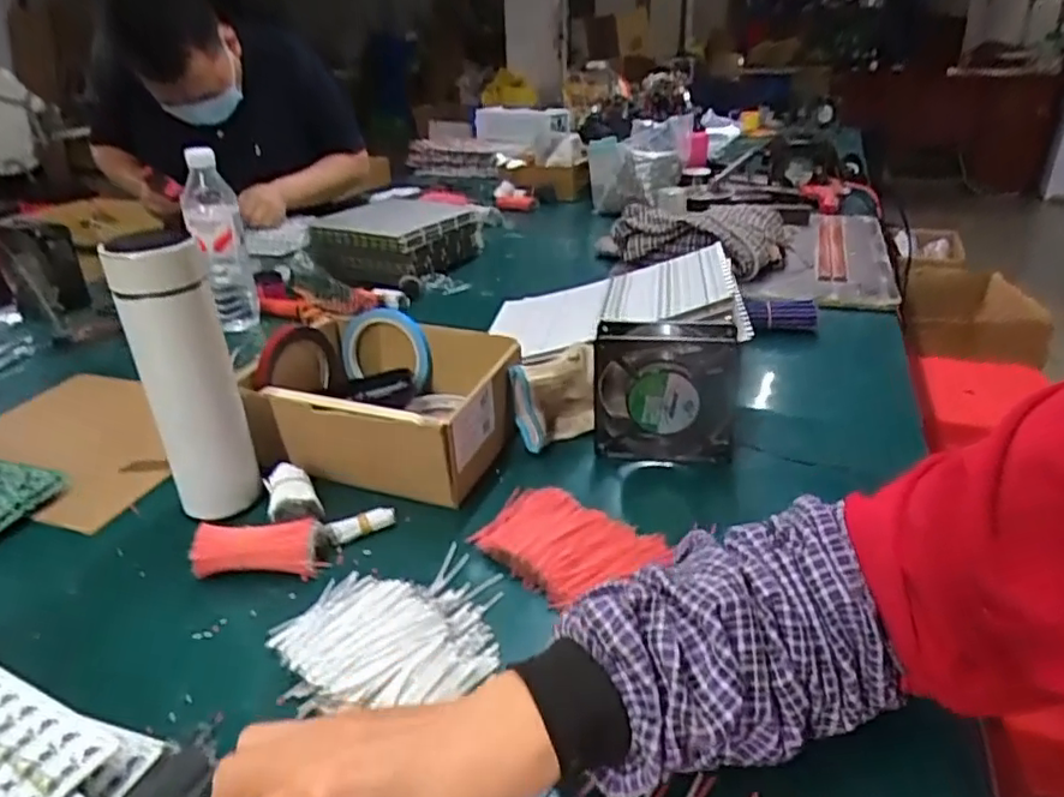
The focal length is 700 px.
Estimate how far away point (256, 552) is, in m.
0.504
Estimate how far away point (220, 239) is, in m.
0.905
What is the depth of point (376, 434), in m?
0.615
